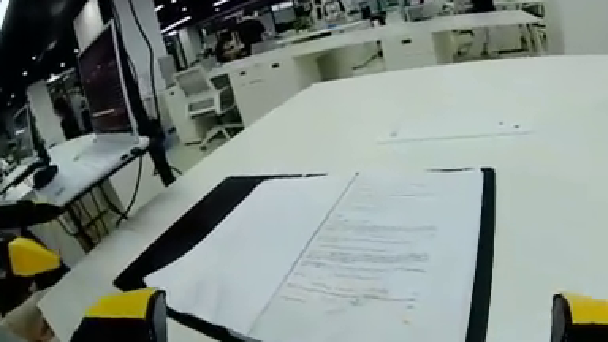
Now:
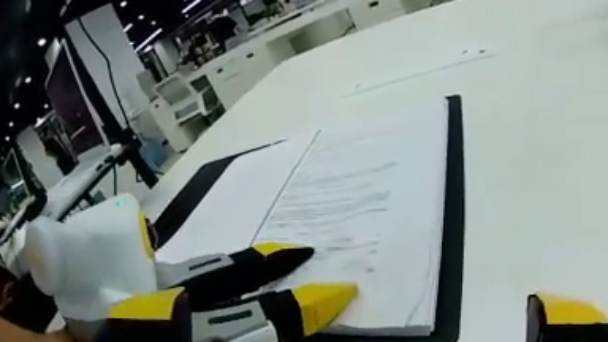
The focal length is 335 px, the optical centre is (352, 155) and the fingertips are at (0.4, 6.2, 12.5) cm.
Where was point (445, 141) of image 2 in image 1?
[479, 213]
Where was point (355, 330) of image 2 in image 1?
out of view
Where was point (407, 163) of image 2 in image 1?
[445, 230]
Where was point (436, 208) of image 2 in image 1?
[468, 276]
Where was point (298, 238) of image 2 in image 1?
[335, 279]
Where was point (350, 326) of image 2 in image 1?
out of view
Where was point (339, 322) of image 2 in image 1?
out of view
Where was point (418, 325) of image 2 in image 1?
out of view
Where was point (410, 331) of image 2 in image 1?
out of view
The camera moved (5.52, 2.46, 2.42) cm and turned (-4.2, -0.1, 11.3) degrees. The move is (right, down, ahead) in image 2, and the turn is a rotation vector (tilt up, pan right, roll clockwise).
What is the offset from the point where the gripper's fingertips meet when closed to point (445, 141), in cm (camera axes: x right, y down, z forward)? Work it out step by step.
In image 1: (479, 213)
Lens distortion: too large to triangulate
Estimated depth ≈ 32.3 cm
Right of the camera ≈ 9.3 cm
Down from the camera ≈ -1.3 cm
From the fingertips = (right, down, depth) − fingertips = (9.3, -1.3, 32.3) − (0.4, 6.2, 12.5) = (8.9, -7.5, 19.8) cm
Would the fingertips close on that exact spot? no
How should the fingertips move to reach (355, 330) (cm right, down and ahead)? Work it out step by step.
In image 1: out of view, so can't triangulate
Estimated depth ≈ 19.2 cm
Right of the camera ≈ 0.2 cm
Down from the camera ≈ 11.1 cm
From the fingertips = (right, down, depth) − fingertips = (0.2, 11.1, 19.2) − (0.4, 6.2, 12.5) = (-0.2, 4.9, 6.7) cm
Would the fingertips close on that exact spot? no
